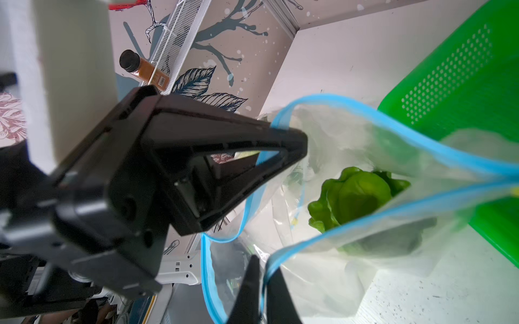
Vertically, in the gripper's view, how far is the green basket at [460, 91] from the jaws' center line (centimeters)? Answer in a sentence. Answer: I'd say 4.8 cm up.
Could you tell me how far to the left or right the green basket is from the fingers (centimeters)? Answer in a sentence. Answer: I'd say 33.6 cm right.
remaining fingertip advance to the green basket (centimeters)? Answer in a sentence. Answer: That'd be 26.3 cm.
